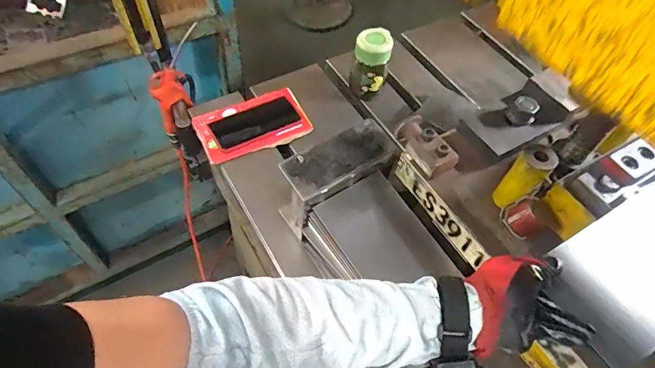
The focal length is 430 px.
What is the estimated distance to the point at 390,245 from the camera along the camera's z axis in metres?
0.629

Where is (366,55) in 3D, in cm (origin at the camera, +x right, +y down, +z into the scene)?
(7.1, -23.7, 79.8)

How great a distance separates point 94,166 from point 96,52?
1.305 feet

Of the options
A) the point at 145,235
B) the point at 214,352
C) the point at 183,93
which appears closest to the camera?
the point at 214,352

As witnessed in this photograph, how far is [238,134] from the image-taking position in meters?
0.812

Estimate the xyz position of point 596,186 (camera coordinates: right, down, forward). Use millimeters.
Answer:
(313, 3, 504)

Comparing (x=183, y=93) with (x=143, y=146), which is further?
(x=143, y=146)

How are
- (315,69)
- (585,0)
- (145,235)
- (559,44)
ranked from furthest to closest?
(145,235) → (315,69) → (559,44) → (585,0)

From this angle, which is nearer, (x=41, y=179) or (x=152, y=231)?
(x=41, y=179)

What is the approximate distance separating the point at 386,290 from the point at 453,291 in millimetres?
58

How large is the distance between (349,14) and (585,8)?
276.3 centimetres

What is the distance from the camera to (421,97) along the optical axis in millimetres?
909

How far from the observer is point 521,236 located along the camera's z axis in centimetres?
55.8

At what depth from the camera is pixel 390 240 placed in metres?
0.627

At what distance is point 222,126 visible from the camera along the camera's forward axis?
0.809 meters

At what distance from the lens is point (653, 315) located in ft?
1.381

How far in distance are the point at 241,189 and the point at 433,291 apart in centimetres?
70.1

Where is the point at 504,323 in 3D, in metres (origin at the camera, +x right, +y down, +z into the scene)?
(0.150, 0.119, 0.364)

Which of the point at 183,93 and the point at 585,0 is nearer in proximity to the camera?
the point at 585,0

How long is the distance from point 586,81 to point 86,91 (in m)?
1.045

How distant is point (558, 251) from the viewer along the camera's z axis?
0.457 m

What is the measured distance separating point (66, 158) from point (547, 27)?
1.194 m

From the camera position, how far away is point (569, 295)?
0.447 meters
